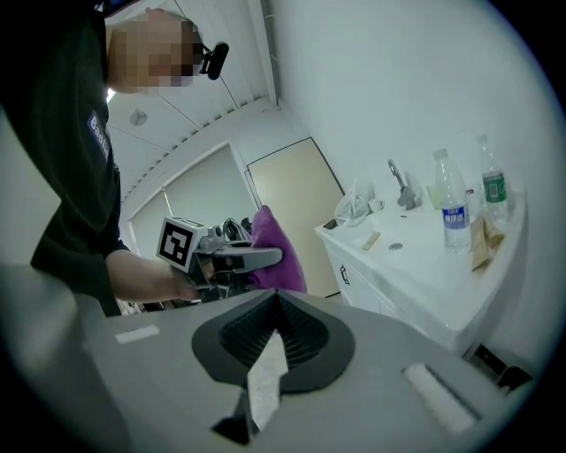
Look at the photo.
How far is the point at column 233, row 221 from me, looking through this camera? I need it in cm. 127 cm
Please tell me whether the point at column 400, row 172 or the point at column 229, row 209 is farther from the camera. the point at column 229, row 209
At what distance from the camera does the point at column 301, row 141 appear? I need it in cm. 153 cm
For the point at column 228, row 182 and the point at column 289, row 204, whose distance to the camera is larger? the point at column 228, row 182
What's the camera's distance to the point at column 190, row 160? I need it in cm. 202 cm
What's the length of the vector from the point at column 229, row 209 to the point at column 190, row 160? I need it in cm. 119 cm
